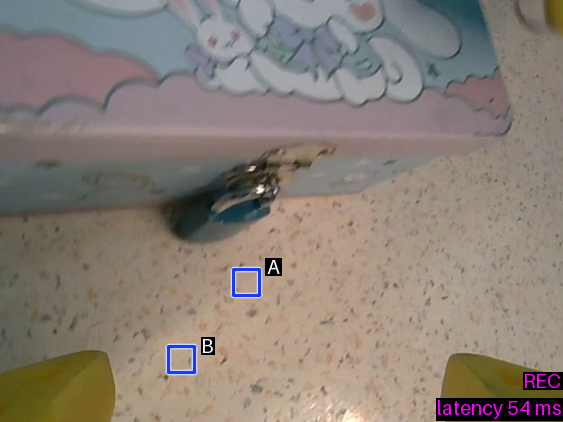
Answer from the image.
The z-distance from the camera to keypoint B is 6.2in.
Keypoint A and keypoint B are 1.4in apart.
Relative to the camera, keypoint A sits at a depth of 7.0in.
